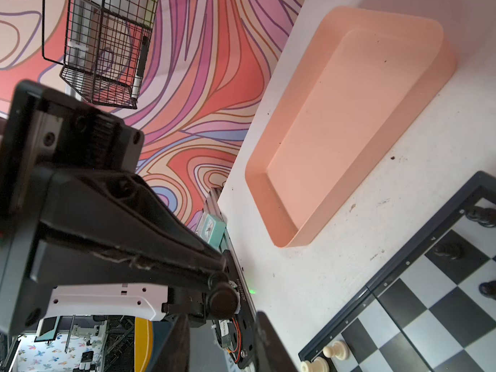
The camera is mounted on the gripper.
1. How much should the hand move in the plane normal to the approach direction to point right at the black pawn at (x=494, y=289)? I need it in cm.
right: 17.9 centimetres and down: 3.7 centimetres
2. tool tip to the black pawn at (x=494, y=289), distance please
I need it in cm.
18.9 centimetres
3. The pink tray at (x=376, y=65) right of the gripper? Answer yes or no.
yes
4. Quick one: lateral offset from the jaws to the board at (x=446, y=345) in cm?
right: 16.6 centimetres
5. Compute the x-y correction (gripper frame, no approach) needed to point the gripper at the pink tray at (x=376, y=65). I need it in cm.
right: 19.3 centimetres and up: 7.9 centimetres
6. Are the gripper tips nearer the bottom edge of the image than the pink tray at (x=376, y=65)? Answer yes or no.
yes
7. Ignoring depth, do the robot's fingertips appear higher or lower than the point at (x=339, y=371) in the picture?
higher
